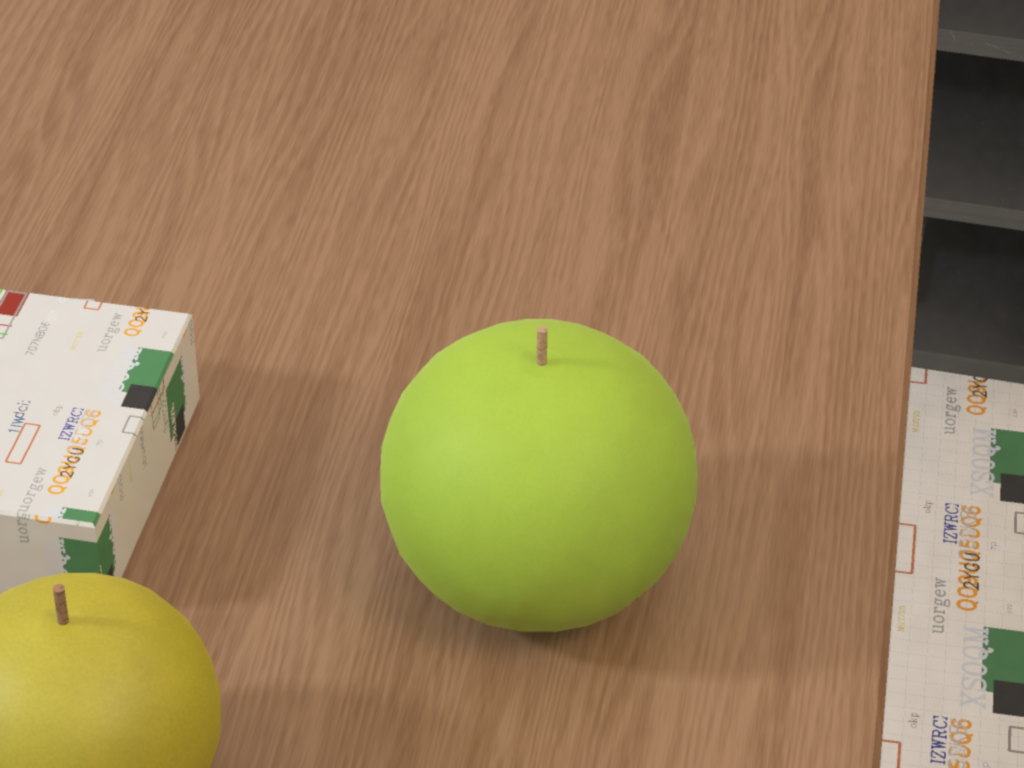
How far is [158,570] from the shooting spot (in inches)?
25.60

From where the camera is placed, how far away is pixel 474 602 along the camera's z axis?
607mm

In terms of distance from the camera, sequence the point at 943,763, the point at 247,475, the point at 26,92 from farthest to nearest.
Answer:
the point at 943,763 > the point at 26,92 > the point at 247,475

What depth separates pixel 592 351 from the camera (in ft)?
1.999

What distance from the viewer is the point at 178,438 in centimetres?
68.4

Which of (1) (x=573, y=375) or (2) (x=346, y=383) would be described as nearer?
(1) (x=573, y=375)

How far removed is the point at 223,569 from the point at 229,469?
3.8cm

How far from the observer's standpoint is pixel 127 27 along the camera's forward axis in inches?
33.22

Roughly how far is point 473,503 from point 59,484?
0.109m

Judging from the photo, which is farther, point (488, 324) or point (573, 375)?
point (488, 324)

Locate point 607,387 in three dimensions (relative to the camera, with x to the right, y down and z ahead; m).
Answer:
(0.022, 0.001, 0.600)

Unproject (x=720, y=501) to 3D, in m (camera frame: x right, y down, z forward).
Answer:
(0.055, 0.031, 0.672)

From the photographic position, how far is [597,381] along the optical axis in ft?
1.971

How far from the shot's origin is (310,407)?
2.294 ft

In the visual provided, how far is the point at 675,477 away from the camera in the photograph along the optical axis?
60.5 cm

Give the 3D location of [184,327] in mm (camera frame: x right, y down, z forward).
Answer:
(-87, -15, 677)

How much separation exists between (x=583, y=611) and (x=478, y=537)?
0.111 ft

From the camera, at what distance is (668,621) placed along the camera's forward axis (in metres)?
0.639

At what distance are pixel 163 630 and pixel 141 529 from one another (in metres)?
0.102

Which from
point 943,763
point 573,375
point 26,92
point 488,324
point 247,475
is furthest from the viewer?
point 943,763

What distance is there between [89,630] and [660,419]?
0.144m

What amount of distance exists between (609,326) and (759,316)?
0.043 metres

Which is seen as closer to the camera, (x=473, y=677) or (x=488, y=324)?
(x=473, y=677)
